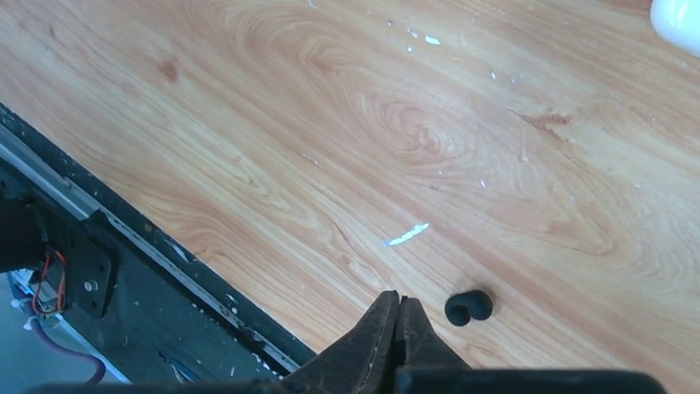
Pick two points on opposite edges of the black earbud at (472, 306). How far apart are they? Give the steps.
Real size ≈ 2.7 cm
Edges: (446, 313), (492, 301)
Apparent size = sqrt((492 - 446)^2 + (313 - 301)^2) = 48 px
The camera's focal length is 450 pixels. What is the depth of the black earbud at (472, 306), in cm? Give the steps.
Distance = focal length * real size / apparent size = 450 * 2.7 / 48 = 25.3 cm
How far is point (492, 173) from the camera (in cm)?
23.7
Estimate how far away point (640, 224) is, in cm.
21.3
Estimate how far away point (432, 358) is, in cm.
8.8
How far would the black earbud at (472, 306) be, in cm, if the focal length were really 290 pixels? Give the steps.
Distance = focal length * real size / apparent size = 290 * 2.7 / 48 = 16.3 cm
